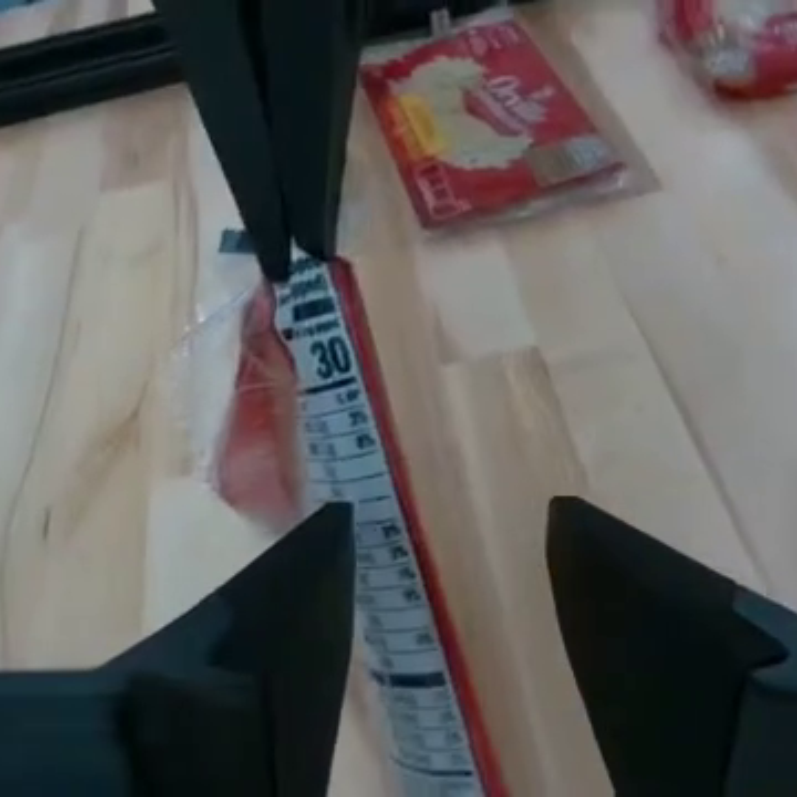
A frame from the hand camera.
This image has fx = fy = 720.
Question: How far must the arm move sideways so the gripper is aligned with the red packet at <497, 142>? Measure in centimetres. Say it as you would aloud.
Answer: Five centimetres to the right

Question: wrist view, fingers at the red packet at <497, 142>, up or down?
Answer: Up

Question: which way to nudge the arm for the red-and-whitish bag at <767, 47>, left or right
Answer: Right

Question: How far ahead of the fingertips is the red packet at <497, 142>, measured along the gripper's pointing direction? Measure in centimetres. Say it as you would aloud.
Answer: Thirty-one centimetres

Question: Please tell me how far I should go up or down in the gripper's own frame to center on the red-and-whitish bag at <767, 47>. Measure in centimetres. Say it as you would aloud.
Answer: Eleven centimetres up

